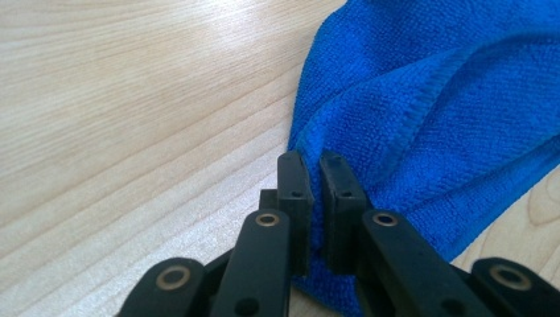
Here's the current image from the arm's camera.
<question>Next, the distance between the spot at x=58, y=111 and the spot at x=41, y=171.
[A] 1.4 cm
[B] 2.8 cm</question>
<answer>B</answer>
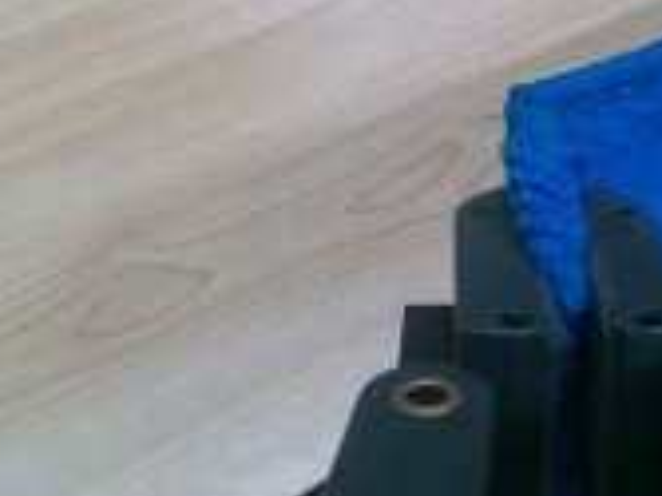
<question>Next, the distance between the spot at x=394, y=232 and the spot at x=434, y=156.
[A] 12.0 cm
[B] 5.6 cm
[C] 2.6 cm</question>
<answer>C</answer>
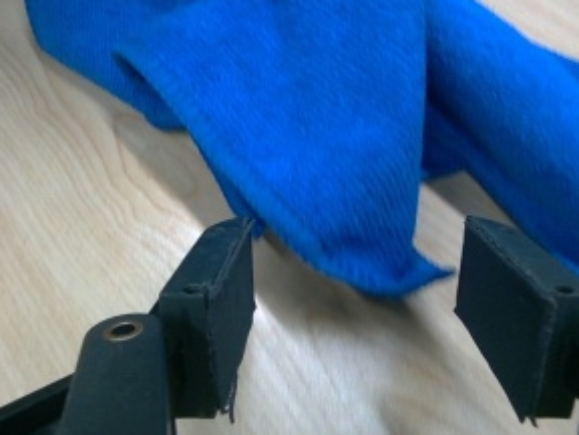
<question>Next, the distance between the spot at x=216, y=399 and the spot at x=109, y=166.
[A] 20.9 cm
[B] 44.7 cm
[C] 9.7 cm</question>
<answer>C</answer>
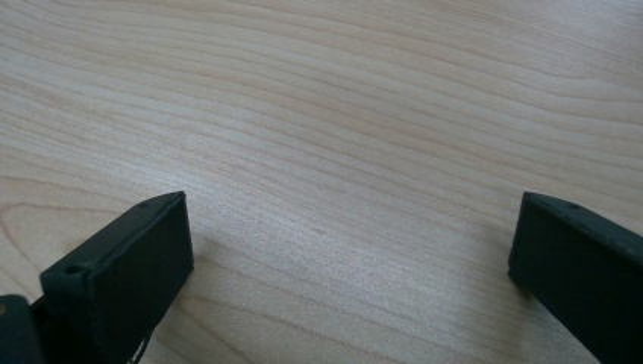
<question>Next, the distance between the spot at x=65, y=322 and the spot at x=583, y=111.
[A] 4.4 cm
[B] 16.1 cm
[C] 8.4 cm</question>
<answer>B</answer>
